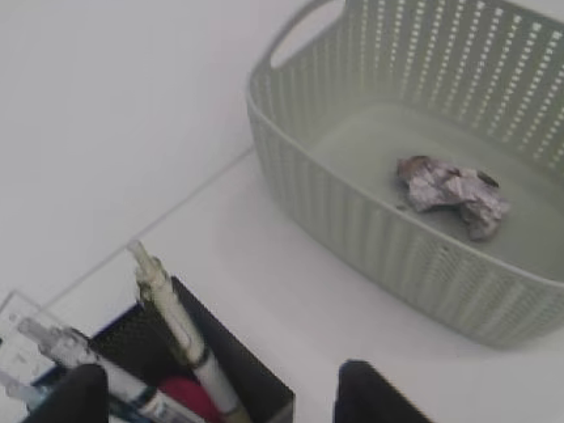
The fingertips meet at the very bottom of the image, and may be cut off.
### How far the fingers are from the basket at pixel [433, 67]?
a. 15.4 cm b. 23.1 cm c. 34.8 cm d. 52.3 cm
c

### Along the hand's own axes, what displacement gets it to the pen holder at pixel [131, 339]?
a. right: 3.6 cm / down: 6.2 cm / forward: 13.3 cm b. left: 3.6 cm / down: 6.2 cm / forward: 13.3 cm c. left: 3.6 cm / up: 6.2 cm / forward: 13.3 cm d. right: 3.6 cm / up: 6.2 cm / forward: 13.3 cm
b

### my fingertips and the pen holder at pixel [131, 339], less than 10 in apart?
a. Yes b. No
a

